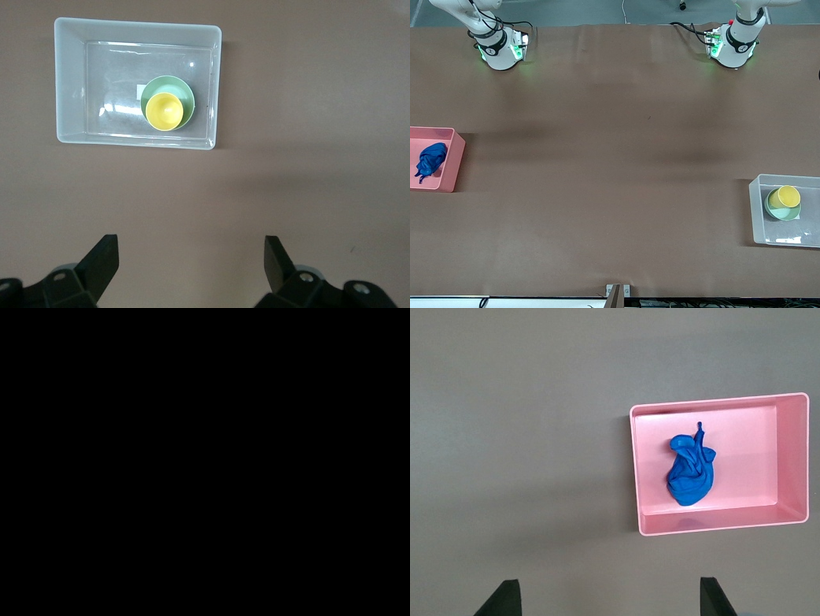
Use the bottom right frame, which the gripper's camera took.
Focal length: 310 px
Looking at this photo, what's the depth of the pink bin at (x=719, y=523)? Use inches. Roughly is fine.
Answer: 23 in from the camera.
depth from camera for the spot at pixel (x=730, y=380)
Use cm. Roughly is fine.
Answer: Looks like 62 cm.
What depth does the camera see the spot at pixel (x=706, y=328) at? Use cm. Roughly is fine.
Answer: The spot at pixel (x=706, y=328) sits about 61 cm away.
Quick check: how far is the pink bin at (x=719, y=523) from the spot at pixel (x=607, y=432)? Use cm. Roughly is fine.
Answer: roughly 29 cm
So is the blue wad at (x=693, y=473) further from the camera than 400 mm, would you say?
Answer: yes
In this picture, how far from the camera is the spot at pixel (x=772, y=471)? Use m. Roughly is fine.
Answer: Looks like 0.64 m.
